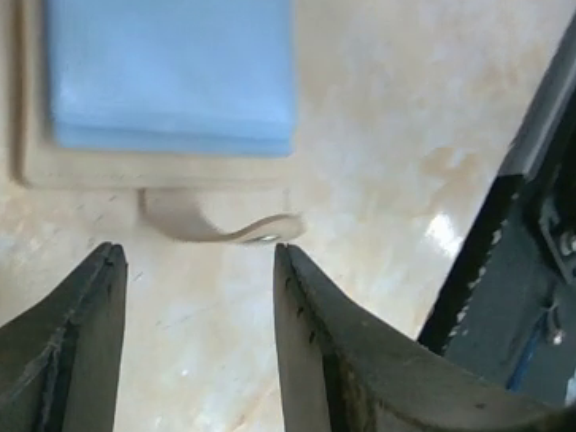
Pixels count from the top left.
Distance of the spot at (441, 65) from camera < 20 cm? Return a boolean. False
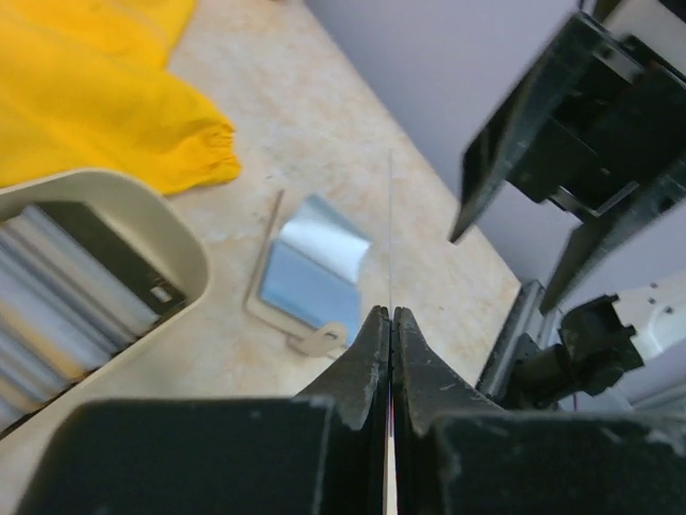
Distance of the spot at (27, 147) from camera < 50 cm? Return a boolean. True
